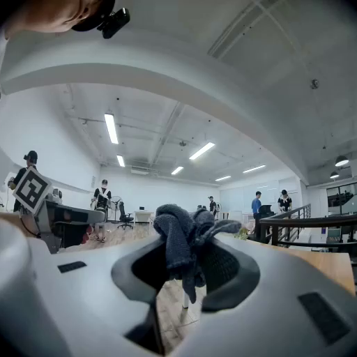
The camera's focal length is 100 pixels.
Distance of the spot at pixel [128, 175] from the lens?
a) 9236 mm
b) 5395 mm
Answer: b
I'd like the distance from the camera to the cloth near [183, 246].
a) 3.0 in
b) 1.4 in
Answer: a
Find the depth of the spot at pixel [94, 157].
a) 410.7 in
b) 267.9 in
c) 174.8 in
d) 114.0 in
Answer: c
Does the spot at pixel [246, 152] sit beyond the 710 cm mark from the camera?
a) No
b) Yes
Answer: a
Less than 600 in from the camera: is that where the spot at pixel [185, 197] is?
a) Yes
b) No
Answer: a
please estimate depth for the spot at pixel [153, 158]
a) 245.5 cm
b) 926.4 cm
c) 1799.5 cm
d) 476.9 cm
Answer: d
